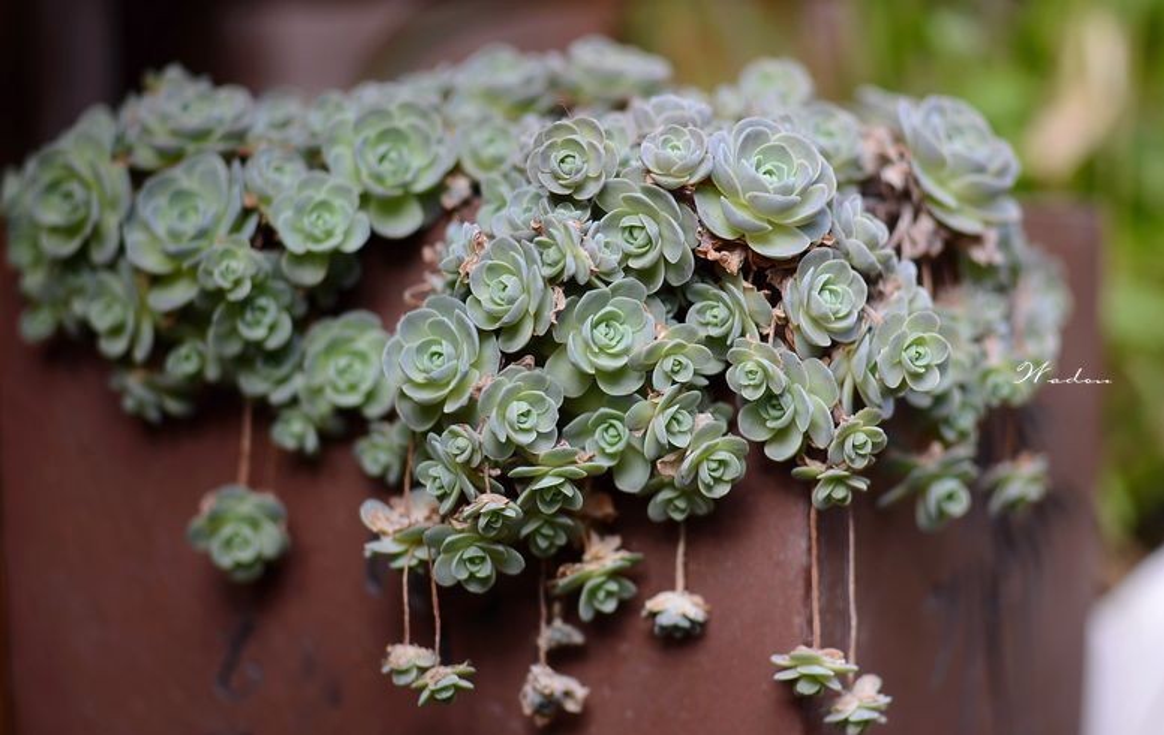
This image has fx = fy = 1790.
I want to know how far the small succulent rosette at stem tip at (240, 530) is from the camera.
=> 48.0 cm
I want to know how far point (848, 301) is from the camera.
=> 42.1 cm
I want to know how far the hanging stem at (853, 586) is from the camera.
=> 44.6 cm
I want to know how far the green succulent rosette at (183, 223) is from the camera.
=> 47.1 cm
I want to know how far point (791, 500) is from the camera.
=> 43.7 cm
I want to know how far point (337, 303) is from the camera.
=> 48.5 cm
